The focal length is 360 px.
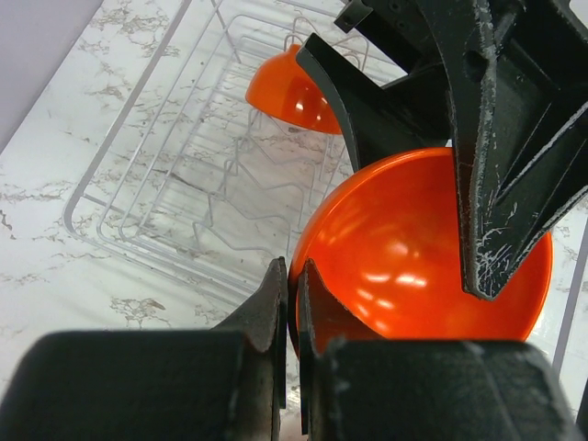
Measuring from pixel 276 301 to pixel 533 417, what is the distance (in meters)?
0.072

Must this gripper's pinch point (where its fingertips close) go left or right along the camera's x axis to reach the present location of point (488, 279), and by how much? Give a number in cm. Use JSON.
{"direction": "right", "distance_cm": 6.9}

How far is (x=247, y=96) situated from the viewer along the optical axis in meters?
0.337

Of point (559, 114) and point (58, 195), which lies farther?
point (58, 195)

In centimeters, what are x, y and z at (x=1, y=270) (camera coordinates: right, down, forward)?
(-33.8, 5.5, 40.4)

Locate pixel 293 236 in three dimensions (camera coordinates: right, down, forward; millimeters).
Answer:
(-6, 16, 400)

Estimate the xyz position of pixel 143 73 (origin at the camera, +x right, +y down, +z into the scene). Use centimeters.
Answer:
(-19.8, -18.9, 45.4)

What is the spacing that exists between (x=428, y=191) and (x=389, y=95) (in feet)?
0.223

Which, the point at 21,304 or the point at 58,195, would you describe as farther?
the point at 58,195

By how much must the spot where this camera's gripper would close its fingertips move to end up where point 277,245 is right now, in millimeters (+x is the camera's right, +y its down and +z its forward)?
(-22, 8, 248)

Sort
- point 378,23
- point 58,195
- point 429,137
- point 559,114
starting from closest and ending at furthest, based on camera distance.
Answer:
point 559,114 → point 378,23 → point 429,137 → point 58,195

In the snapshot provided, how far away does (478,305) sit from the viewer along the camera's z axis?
17.0 centimetres

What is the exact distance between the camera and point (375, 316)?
7.02 inches

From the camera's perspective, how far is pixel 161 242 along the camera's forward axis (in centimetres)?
40.4

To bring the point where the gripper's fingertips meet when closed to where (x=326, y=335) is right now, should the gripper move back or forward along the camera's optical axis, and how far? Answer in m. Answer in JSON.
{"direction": "back", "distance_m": 0.075}

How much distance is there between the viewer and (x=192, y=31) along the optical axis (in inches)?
18.32

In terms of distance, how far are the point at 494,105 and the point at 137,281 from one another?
1.266 feet

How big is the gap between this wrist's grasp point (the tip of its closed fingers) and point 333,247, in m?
0.023

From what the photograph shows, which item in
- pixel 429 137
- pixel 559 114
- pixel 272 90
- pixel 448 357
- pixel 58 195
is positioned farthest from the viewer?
pixel 58 195

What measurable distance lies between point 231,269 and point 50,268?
207 millimetres

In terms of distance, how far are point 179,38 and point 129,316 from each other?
351 mm

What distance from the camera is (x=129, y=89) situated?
450 millimetres

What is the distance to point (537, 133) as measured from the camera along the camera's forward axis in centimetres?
12.2

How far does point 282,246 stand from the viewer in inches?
15.63

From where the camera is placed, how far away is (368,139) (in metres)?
0.193

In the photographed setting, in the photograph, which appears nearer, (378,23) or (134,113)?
(378,23)
